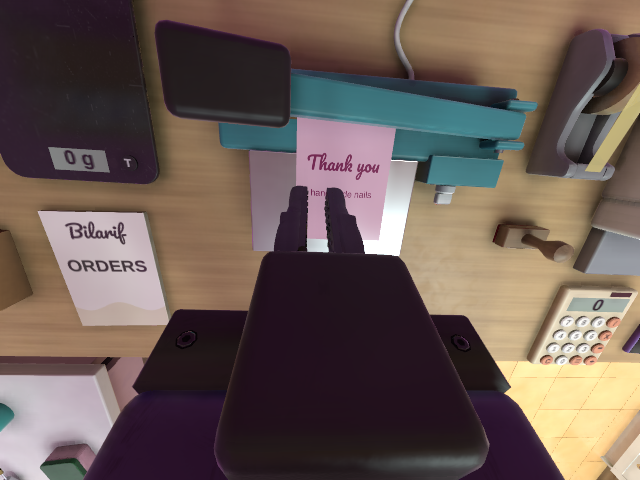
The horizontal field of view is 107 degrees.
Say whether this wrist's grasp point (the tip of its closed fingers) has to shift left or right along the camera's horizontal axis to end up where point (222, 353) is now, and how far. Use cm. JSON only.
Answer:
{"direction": "left", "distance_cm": 2.0}

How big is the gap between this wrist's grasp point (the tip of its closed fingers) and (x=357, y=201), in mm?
108

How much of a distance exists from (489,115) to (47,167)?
46.9cm

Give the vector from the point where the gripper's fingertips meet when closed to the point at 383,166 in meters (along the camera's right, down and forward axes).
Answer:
(0.070, -0.049, 0.087)

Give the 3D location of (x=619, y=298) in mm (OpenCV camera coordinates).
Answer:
(482, 94, 382)

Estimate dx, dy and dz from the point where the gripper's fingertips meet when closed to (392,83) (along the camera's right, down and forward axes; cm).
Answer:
(7.2, -12.1, 6.2)

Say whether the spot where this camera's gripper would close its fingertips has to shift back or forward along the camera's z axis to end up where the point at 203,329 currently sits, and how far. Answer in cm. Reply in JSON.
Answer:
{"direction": "back", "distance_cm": 10.8}

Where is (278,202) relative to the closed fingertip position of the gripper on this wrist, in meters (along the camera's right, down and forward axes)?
(-0.043, -0.012, 0.096)

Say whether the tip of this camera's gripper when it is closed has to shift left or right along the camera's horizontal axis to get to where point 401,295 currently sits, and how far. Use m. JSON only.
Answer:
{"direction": "right", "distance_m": 0.017}

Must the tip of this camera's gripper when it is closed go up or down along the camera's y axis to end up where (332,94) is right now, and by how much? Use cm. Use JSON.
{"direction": "up", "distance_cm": 7.0}

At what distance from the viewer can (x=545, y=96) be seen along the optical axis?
0.29 meters

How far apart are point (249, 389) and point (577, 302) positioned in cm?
55.4

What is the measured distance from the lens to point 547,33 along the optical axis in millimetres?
266

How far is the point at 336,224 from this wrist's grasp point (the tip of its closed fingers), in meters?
0.05

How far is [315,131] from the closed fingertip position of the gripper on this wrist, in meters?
0.11

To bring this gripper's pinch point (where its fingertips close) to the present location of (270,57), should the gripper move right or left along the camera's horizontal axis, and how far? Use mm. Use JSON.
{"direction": "left", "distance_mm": 25}

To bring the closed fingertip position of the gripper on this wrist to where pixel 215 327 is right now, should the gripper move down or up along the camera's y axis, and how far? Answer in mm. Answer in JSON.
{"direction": "down", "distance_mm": 51}

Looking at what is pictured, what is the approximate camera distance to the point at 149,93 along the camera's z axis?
0.27 meters

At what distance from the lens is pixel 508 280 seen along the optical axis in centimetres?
37.9

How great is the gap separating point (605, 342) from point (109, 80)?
0.81 metres
